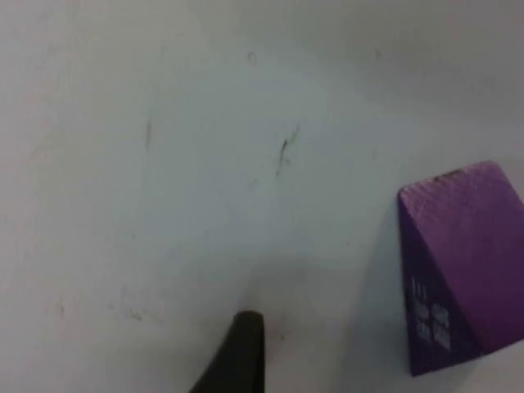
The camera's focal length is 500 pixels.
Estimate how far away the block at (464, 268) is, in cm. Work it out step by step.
True size: about 4.6 cm
Endpoints: (457, 169), (471, 359)
Apparent size = sqrt((471 - 457)^2 + (359 - 169)^2) = 191 px
Distance = focal length * true size / apparent size = 500 * 4.6 / 191 = 12.0 cm
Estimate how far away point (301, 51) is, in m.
0.10
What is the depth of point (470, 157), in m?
0.12
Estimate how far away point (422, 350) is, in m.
0.14
